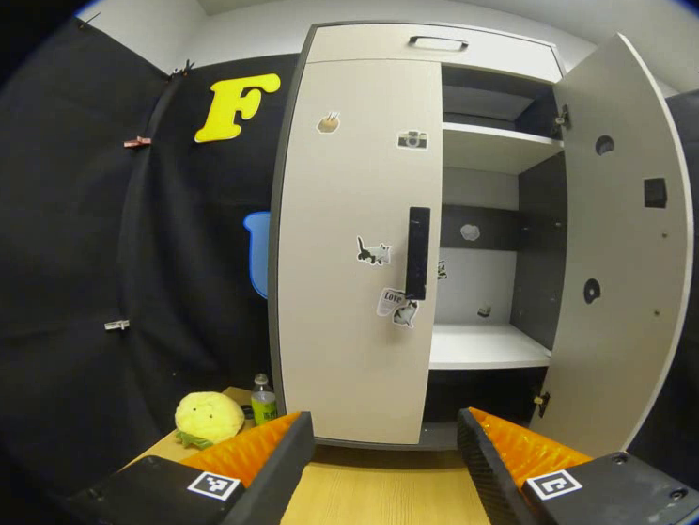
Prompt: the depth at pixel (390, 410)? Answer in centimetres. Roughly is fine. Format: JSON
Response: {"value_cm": 48}

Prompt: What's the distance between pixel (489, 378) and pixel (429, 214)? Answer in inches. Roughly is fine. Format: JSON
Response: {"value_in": 22}

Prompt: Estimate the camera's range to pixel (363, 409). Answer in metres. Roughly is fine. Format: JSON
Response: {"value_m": 0.49}

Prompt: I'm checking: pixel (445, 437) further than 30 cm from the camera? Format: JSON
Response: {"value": true}

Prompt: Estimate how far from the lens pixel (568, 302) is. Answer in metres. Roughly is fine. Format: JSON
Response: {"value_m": 0.40}

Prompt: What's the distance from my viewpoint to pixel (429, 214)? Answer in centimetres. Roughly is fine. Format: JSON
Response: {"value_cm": 40}

